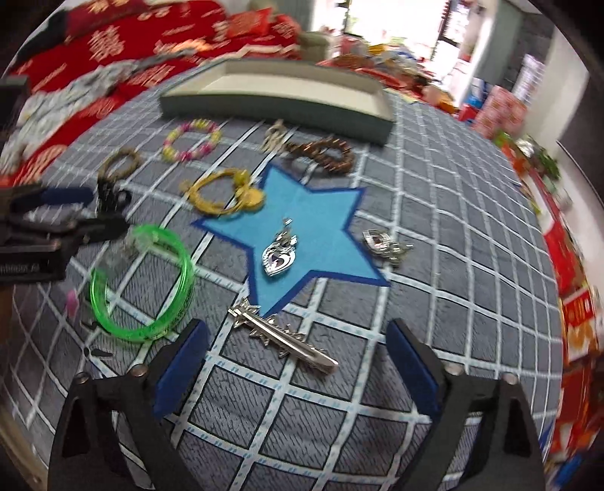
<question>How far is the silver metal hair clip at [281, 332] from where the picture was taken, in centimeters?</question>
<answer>About 11.5 cm from the camera.</answer>
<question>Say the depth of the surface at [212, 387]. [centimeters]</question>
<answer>10.1 cm from the camera.</answer>
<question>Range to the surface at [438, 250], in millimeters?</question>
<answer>161 mm.</answer>
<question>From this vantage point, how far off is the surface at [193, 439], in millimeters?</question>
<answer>The surface at [193, 439] sits about 84 mm away.</answer>
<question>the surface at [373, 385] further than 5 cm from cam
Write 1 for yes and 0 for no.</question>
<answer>1</answer>
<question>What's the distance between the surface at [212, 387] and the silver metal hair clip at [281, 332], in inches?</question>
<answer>About 1.9 in, straight-line.</answer>
